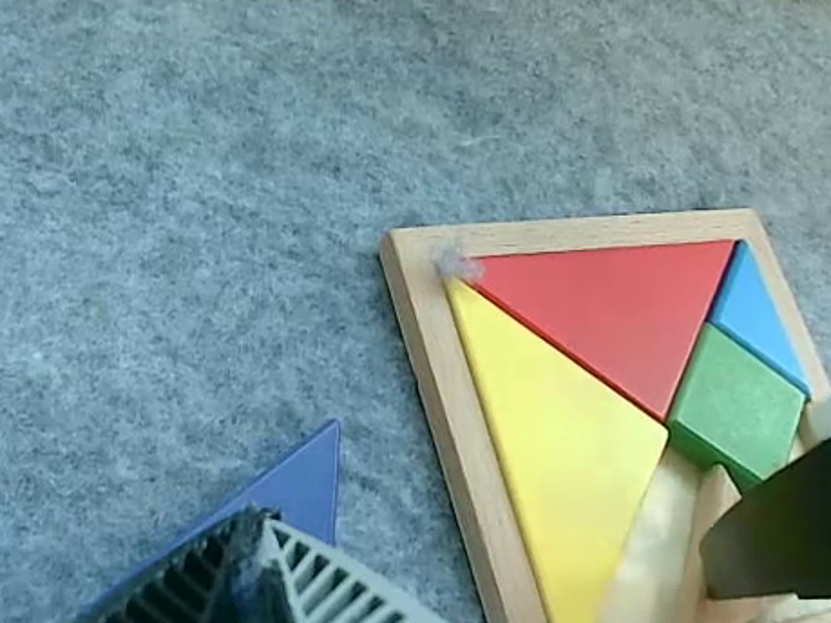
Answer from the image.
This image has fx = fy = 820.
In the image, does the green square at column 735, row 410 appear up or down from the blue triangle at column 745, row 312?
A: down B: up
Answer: A
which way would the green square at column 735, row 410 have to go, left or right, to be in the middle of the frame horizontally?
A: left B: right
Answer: A
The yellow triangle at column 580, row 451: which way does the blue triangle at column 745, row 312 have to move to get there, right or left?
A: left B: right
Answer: A
